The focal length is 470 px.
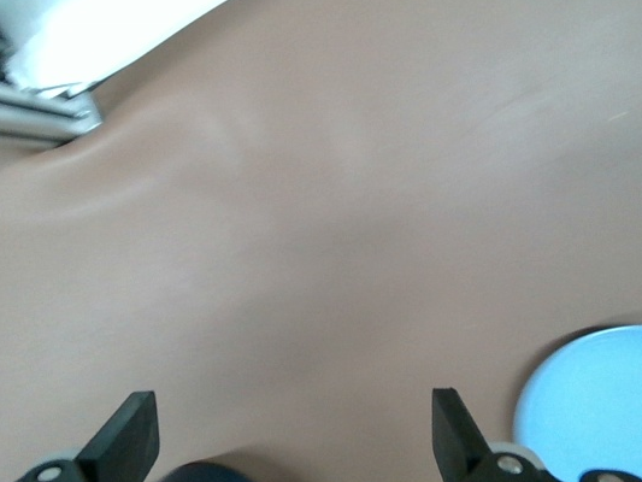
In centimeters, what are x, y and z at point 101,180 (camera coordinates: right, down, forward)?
(-24.2, -6.7, 51.4)

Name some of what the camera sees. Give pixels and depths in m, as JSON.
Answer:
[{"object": "plate", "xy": [617, 400], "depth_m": 0.434}]

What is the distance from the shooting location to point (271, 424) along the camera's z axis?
511 millimetres

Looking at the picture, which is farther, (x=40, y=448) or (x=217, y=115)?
(x=40, y=448)

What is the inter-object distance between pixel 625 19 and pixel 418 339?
349 millimetres

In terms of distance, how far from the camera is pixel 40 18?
0.48m

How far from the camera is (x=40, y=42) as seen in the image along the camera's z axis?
490mm

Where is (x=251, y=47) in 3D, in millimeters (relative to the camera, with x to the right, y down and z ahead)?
(-71, -196, 467)

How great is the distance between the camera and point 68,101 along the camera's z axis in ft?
1.61

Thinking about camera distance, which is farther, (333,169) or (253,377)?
(253,377)

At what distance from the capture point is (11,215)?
53.9cm

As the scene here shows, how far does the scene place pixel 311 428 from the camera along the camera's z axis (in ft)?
1.65

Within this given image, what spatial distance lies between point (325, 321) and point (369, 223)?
11.1 cm

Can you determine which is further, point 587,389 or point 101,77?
point 101,77

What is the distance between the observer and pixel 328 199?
1.545 ft

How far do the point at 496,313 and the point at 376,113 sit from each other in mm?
228

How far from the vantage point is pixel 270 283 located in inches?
19.39

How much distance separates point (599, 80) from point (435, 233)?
20.2cm
